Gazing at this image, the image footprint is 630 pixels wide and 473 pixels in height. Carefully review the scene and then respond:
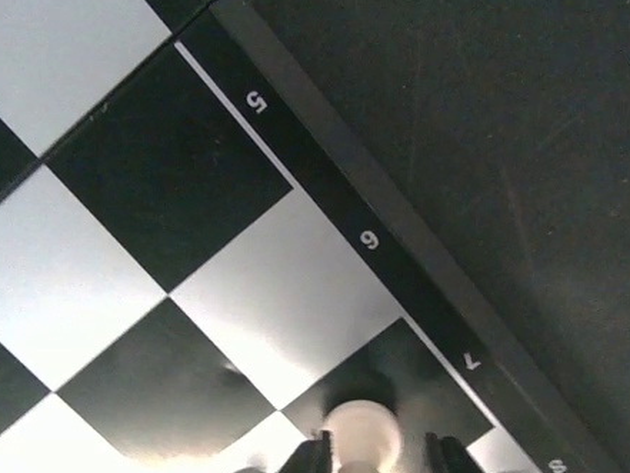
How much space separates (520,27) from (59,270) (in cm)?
10.1

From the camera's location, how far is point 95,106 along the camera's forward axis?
10.2cm

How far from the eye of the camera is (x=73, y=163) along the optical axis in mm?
104

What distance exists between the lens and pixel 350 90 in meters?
0.114

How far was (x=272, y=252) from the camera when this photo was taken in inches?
4.13

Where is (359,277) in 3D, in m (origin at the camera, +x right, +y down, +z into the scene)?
(0.008, 0.008, 0.105)

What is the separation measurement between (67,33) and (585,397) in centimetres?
13.0

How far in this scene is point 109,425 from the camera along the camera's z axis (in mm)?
114

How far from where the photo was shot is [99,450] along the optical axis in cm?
11.5

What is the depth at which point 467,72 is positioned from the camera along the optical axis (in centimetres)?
11.2

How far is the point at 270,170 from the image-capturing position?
102 mm

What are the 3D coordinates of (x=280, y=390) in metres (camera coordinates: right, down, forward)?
(-0.007, 0.031, 0.110)

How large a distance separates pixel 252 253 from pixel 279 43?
0.037 m

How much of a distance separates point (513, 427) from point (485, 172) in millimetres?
53

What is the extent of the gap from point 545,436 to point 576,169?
0.185 ft

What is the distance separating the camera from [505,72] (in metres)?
0.112

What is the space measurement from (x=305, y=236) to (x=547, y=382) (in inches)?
2.34

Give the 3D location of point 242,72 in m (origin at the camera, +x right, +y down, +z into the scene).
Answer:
(-0.012, -0.028, 0.100)
